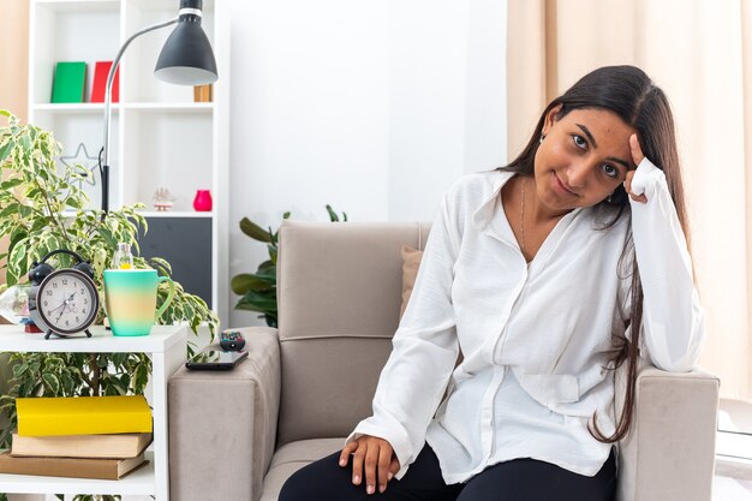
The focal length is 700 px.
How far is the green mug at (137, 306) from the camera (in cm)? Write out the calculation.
Edge pixels: (104, 298), (172, 298)
Actual size ≈ 13.4 cm
Apparent size = 172 − 104 = 68 px
Depth = focal length × actual size / apparent size = 700 × 13.4 / 68 = 137.9 cm
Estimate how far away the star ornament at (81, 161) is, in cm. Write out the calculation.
Edge pixels: (84, 143), (84, 181)
Actual size ≈ 17.0 cm
Apparent size = 181 − 143 = 38 px
Depth = focal length × actual size / apparent size = 700 × 17.0 / 38 = 313.2 cm
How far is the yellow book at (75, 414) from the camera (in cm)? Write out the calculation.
Edge pixels: (16, 417), (152, 414)
Actual size ≈ 26.1 cm
Apparent size = √((152 − 16)² + (417 − 414)²) = 136 px
Depth = focal length × actual size / apparent size = 700 × 26.1 / 136 = 134.3 cm
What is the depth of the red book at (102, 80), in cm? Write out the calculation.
Edge pixels: (102, 60), (102, 102)
Actual size ≈ 18.2 cm
Apparent size = 102 − 60 = 42 px
Depth = focal length × actual size / apparent size = 700 × 18.2 / 42 = 303.3 cm
